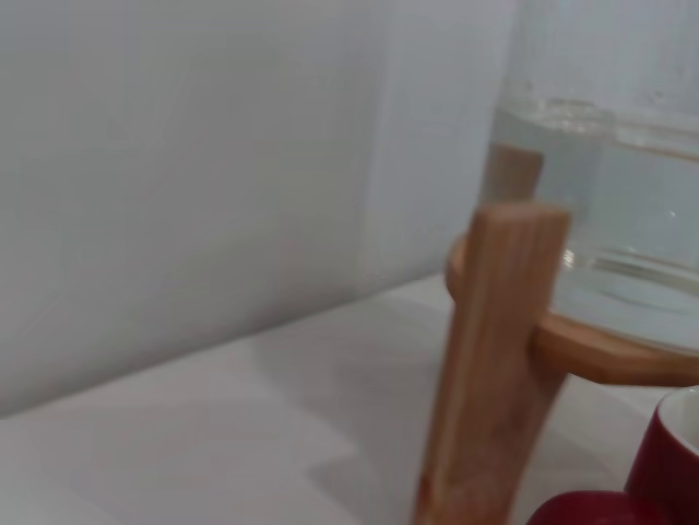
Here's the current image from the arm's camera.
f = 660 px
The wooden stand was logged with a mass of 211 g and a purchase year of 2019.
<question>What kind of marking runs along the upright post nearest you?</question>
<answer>Wood grain lines</answer>
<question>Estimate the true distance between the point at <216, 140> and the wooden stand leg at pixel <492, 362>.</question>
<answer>Approx. 19.2 cm.</answer>
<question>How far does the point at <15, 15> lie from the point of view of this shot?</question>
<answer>Approx. 25.8 cm.</answer>
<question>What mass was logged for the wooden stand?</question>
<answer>211 g</answer>
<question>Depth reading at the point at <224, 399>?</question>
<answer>Approx. 33.8 cm.</answer>
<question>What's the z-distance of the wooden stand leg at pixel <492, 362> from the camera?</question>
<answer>Approx. 22.1 cm.</answer>
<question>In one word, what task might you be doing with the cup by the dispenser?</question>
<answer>Filling</answer>
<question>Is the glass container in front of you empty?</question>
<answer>No, there is clear liquid in it.</answer>
